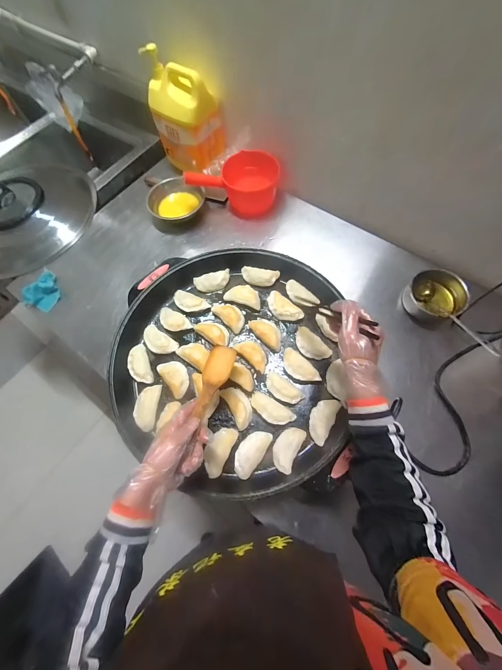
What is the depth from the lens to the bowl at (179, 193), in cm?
84.2
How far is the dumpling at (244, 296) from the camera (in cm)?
66.2
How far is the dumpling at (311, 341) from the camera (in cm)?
60.2
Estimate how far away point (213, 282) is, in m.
0.676
